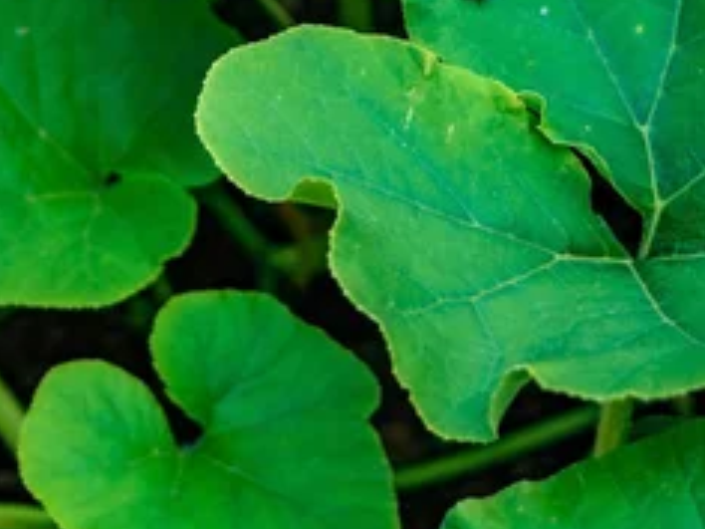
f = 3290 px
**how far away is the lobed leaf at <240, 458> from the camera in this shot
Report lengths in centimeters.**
116.8

